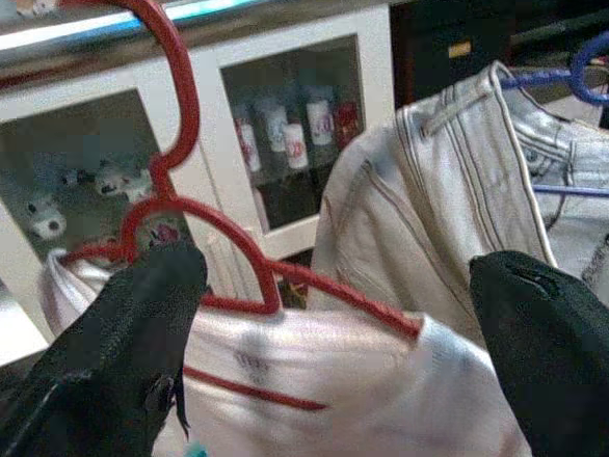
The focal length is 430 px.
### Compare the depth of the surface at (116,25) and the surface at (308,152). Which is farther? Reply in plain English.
The surface at (308,152) is deeper.

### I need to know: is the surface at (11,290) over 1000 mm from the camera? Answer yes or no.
No.

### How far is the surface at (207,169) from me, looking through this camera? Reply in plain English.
690 mm, roughly.

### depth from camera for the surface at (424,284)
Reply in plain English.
That's 305 mm.

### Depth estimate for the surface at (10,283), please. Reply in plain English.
627 mm.

